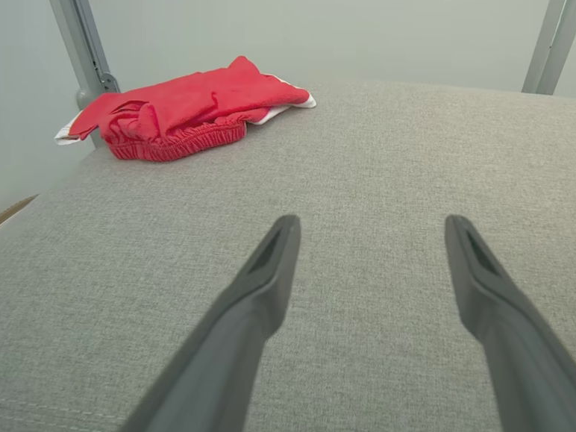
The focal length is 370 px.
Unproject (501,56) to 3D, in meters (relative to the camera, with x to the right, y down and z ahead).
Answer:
(0.450, -0.343, 0.700)

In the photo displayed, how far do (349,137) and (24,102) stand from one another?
62.7 cm

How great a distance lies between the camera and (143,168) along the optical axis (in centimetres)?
34.4

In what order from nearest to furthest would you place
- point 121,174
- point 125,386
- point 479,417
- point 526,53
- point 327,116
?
point 479,417 → point 125,386 → point 121,174 → point 327,116 → point 526,53

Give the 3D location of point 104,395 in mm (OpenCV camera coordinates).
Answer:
(-94, 94, 210)

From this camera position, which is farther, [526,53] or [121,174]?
[526,53]

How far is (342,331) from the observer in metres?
0.210

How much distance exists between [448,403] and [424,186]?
0.533 feet

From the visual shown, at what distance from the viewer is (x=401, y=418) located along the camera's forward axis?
0.594ft

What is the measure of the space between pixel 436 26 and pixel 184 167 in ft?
2.097

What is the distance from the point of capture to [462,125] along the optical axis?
360 mm

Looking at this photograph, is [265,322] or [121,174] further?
[121,174]

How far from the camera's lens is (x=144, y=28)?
86.3 centimetres

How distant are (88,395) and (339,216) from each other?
7.07 inches

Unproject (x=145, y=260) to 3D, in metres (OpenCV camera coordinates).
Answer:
(-0.091, 0.029, 0.260)

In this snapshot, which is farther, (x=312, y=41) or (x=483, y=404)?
(x=312, y=41)

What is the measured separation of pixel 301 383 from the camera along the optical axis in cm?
19.8

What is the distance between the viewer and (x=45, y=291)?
252 mm

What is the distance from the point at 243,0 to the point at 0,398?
781mm

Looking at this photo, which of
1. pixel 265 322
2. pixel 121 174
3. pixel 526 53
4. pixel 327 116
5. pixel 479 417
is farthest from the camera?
pixel 526 53

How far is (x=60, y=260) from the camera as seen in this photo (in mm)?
270

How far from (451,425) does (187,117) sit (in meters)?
0.303

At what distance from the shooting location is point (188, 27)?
0.838m
